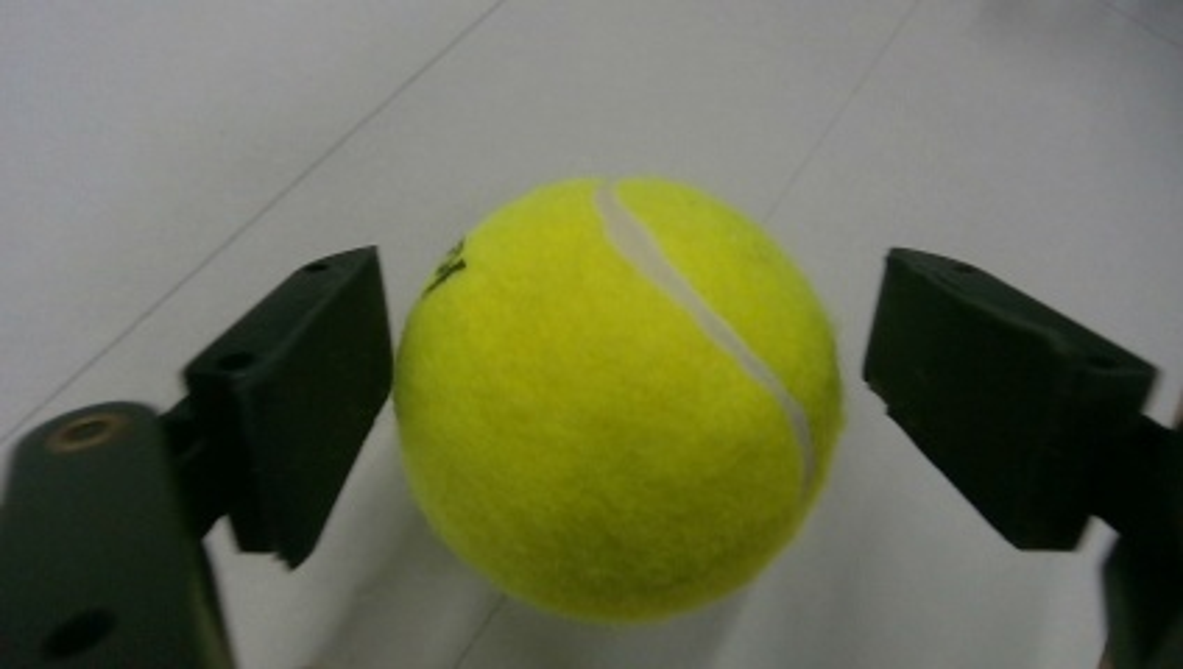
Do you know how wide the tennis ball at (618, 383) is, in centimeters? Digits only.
5.4

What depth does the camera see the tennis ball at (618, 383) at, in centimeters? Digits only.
6.5

